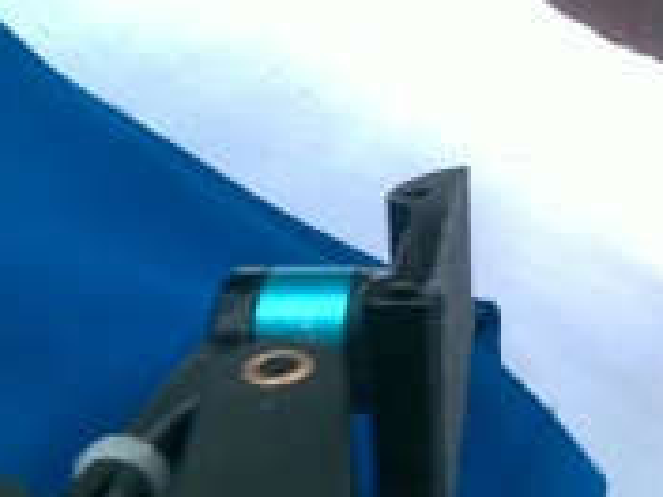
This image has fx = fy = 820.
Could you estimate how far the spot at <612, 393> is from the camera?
7.1 inches
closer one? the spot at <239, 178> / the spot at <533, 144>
The spot at <239, 178>
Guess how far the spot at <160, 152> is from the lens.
6.9 inches
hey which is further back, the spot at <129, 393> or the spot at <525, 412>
The spot at <525, 412>
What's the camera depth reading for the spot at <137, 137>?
6.8 inches
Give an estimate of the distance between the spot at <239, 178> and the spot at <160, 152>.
0.7 inches
